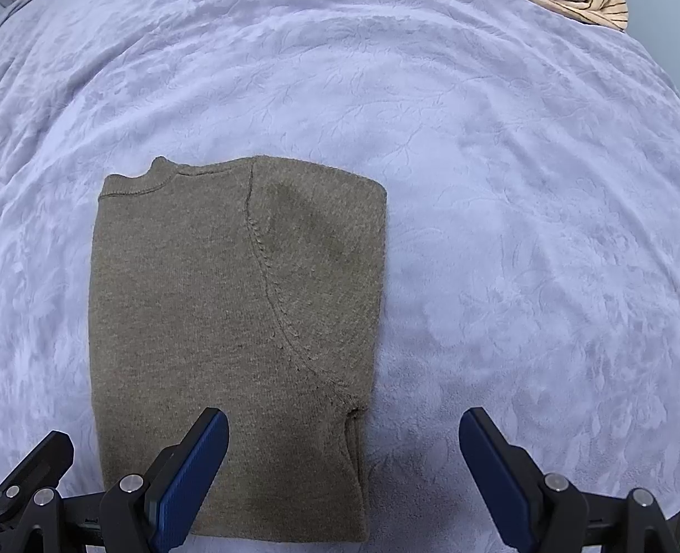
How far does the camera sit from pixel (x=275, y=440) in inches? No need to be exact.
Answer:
7 inches.
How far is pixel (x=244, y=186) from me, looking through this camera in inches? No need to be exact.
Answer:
10 inches.
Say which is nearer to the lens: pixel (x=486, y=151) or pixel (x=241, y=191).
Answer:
Pixel (x=241, y=191).
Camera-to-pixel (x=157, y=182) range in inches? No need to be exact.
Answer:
11 inches.
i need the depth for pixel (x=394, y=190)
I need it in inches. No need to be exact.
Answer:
11 inches.
